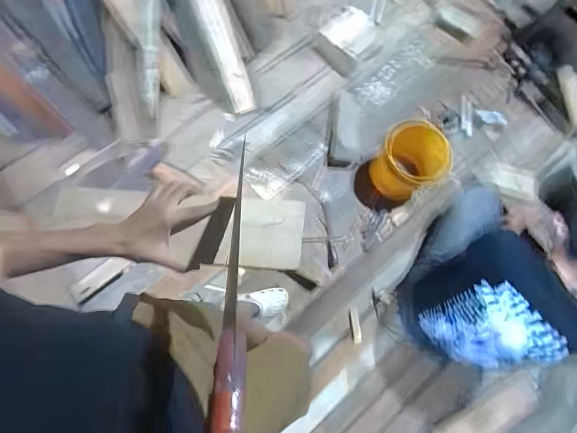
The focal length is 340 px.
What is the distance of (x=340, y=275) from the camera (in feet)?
4.527

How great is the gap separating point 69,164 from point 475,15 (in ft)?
6.736

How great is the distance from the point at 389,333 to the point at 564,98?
1.350 meters

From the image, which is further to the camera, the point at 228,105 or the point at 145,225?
the point at 228,105

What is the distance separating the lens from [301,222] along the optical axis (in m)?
0.502

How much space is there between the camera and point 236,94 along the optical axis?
1.546 meters

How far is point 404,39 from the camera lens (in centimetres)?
163.4

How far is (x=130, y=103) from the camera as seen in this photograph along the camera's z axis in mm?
1517

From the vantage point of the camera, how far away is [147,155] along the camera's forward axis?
1.484 meters

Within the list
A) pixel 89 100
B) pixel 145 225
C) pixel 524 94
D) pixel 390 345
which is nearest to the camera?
pixel 145 225

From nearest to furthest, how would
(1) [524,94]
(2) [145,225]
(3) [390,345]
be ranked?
(2) [145,225]
(3) [390,345]
(1) [524,94]

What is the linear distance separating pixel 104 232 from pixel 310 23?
5.125ft

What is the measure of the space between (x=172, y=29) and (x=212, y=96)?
12.40 inches

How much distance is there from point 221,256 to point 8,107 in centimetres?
135.1

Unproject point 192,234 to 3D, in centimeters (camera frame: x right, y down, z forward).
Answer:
(-14.4, 2.7, 50.4)

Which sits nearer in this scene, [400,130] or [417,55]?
[400,130]

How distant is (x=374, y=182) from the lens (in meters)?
1.513

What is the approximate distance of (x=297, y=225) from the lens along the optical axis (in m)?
0.501

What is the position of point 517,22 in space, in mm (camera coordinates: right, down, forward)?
(1108, -940, 1624)

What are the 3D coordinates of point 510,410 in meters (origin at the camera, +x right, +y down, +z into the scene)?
(0.889, 0.778, 1.344)

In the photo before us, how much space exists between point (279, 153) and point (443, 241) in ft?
2.560

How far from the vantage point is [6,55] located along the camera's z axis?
1.152 meters
